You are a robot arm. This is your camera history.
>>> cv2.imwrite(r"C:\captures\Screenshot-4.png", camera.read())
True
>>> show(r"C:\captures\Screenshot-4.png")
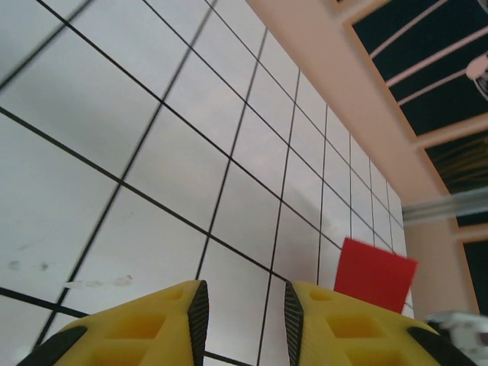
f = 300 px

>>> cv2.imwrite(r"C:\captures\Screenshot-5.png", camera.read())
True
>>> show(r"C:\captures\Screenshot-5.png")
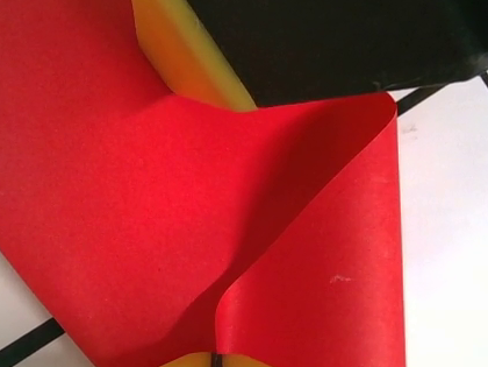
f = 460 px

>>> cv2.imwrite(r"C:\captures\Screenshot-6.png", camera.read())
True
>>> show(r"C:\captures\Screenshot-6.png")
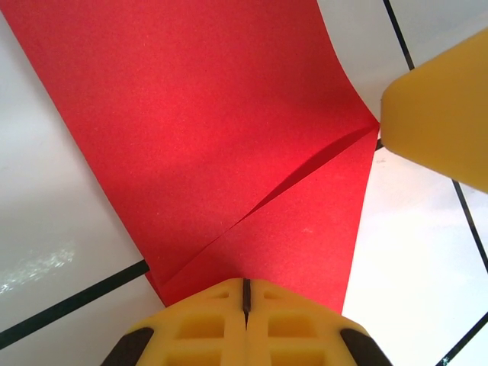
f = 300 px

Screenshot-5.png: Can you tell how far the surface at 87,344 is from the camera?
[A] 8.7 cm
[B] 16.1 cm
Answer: [A]
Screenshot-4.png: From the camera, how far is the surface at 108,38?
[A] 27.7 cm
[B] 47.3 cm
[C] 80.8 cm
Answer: [A]
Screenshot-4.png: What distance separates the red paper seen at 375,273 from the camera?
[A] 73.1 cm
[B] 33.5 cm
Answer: [B]
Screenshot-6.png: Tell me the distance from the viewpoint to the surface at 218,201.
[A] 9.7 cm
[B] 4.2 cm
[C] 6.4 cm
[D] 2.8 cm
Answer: [A]
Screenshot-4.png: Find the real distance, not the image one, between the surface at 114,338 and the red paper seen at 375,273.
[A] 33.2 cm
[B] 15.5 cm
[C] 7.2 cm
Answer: [A]
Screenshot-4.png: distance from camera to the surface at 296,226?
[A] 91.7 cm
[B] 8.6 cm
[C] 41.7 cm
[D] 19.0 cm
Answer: [C]
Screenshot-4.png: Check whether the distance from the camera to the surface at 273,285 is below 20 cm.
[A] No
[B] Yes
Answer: [A]
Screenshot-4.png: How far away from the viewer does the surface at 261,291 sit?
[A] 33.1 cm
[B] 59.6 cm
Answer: [A]
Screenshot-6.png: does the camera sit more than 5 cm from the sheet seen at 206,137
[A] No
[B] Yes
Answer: [B]
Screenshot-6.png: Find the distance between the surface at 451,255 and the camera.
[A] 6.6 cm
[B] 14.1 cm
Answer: [B]
